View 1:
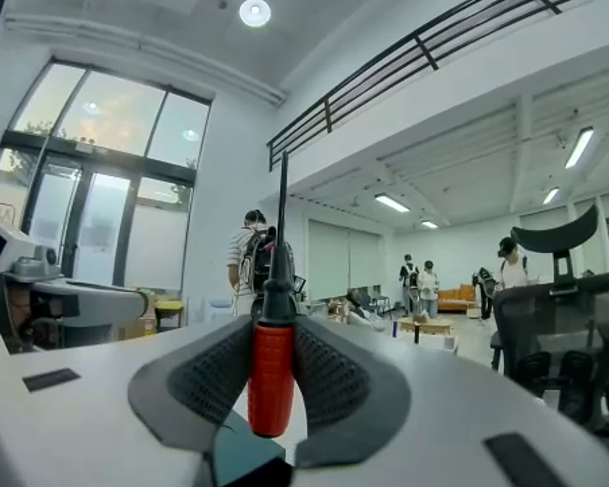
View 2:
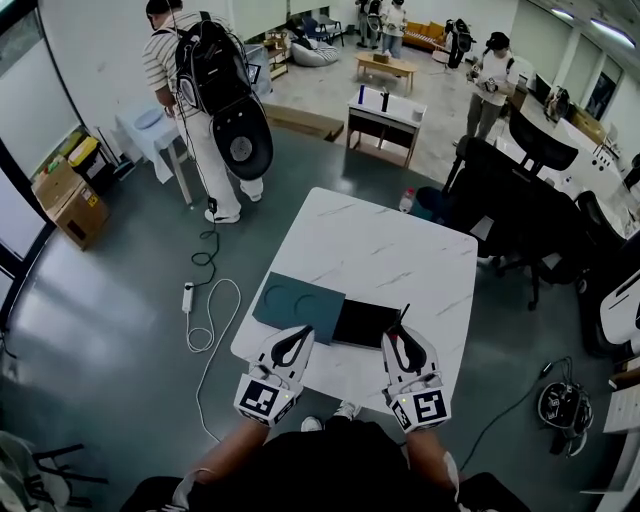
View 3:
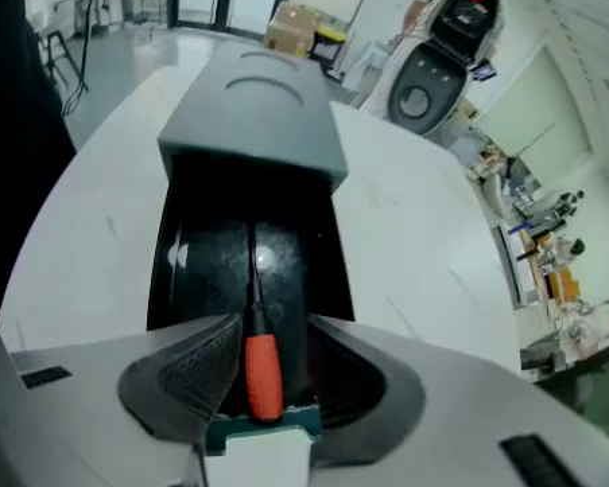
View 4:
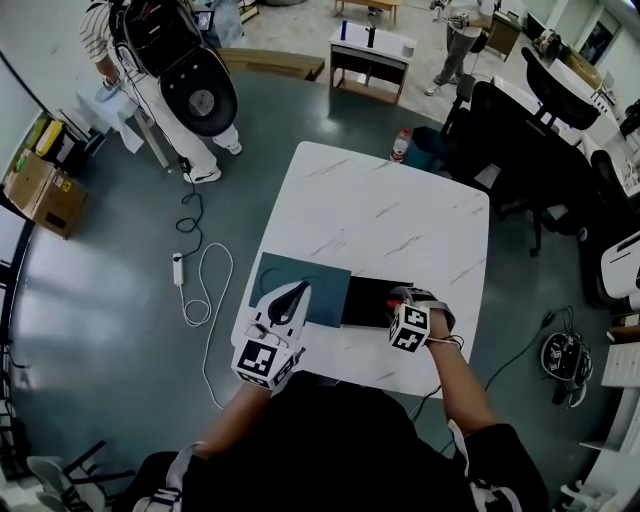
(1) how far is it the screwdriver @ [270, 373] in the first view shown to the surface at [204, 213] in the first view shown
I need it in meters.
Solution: 3.42
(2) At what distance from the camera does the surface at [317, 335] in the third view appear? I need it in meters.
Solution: 0.09
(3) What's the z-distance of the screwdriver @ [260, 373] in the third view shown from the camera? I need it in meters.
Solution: 0.09
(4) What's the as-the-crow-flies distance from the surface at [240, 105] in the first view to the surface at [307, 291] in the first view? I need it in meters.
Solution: 4.30
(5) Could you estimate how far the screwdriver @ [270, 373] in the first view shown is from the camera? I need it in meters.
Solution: 0.09
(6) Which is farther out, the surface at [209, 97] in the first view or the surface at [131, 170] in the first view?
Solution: surface at [209, 97] in the first view
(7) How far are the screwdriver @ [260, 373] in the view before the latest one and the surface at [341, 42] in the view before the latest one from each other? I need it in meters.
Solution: 3.38
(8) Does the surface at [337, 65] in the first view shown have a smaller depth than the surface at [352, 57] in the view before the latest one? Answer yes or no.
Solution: no
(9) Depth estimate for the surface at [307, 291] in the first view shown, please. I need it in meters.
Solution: 4.64
